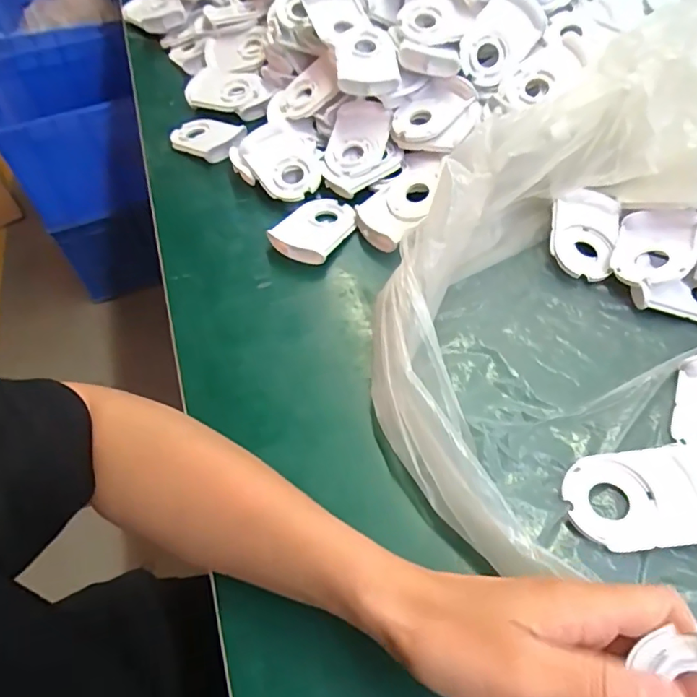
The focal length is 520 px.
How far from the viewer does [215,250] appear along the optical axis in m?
0.45

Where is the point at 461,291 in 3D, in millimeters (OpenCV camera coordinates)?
(92, -46, 423)

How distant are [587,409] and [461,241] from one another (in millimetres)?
147

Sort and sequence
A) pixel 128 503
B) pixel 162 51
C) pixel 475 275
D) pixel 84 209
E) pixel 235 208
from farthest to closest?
pixel 84 209
pixel 162 51
pixel 235 208
pixel 475 275
pixel 128 503

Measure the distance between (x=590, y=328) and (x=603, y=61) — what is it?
7.45 inches

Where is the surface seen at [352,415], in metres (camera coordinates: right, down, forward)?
(0.003, 0.046, 0.361)

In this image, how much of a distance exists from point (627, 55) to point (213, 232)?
0.34 m

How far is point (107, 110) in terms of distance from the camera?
3.876 feet

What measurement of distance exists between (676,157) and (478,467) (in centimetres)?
28.0

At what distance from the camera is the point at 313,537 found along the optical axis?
0.26 metres

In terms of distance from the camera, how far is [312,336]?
0.40m

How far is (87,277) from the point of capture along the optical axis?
1.47 metres

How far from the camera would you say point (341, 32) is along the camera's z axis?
503 mm

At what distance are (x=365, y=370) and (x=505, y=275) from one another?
0.484 ft

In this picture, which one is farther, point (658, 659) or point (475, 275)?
point (475, 275)

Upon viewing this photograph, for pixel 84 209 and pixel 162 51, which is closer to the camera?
pixel 162 51

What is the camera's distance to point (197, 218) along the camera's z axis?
1.550 ft

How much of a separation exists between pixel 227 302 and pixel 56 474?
7.04 inches

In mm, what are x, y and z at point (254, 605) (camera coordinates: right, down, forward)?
(-51, 140, 287)

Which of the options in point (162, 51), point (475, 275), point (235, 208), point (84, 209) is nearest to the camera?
point (475, 275)

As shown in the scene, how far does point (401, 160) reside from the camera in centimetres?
49.9

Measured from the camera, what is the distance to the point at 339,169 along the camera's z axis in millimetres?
495
